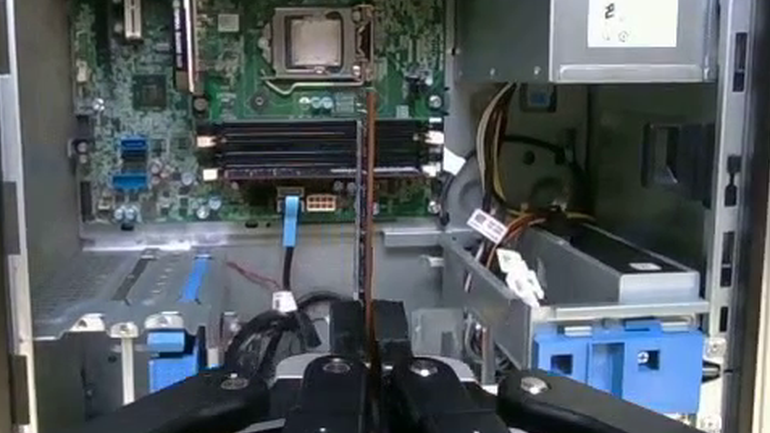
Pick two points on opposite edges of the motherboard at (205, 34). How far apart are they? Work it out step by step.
True size ≈ 24.3 cm
Opposite edges: (73, 37), (445, 29)
Size in the image = sqrt((445 - 73)^2 + (37 - 29)^2) = 372 px
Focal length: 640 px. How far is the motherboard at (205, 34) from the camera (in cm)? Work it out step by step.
Depth = focal length * true size / size in the image = 640 * 24.3 / 372 = 41.8 cm
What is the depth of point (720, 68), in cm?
29.0
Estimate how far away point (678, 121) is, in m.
0.34
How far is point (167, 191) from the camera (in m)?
0.43
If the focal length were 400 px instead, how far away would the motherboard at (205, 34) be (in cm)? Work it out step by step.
Depth = focal length * true size / size in the image = 400 * 24.3 / 372 = 26.1 cm
